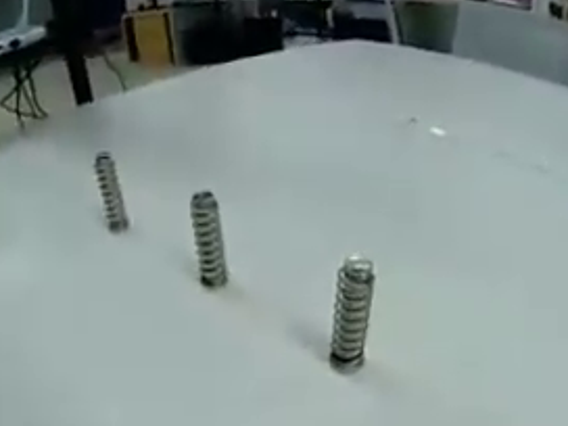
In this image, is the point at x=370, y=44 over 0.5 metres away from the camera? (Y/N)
Y
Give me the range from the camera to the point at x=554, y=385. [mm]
187 millimetres from the camera.
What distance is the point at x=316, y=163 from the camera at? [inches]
Around 16.7 inches.
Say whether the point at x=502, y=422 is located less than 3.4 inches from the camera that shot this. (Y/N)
N
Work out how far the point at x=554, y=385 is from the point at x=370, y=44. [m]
That's roughly 1.165 metres.
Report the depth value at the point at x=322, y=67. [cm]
It's 86.9 centimetres away.
